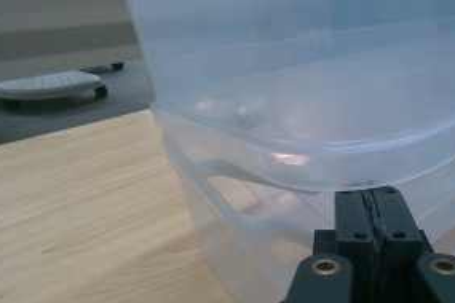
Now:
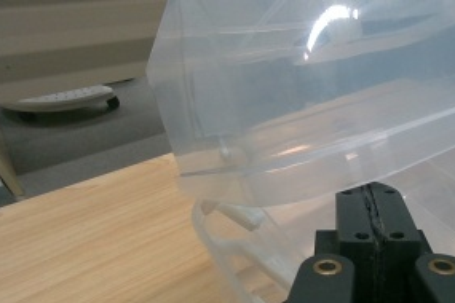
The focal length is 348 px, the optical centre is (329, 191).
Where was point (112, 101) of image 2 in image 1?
[100, 89]
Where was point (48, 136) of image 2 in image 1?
[33, 124]
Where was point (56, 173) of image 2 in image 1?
hidden
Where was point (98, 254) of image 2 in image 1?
[66, 195]
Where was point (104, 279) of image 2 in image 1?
[71, 218]
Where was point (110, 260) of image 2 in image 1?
[79, 201]
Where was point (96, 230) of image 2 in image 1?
[66, 174]
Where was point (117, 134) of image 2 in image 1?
hidden
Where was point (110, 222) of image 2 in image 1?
[81, 168]
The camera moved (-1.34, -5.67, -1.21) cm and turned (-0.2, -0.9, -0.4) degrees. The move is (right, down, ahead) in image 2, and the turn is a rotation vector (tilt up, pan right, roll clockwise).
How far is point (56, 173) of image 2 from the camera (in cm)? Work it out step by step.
Match in image 1: hidden, so can't triangulate
Depth ≈ 125.6 cm
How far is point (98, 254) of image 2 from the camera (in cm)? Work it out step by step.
Match in image 1: (66, 195)
Lens distortion: small
With the camera's turn undone = (66, 195) rotated by (0.2, 0.9, 0.4) degrees = (74, 192)
Disparity in y = 192 - 254 = -62 px
Pixels from centre = 192 - 191 = 1 px
Depth = (focal length * move down - pixels from centre * move ahead) / disparity = (348 * (-5.67) - 1 * (-1.21)) / (-62) = (-1973.16 - (-1.21)) / (-62) = -1971.95 / (-62) = 31.8 cm
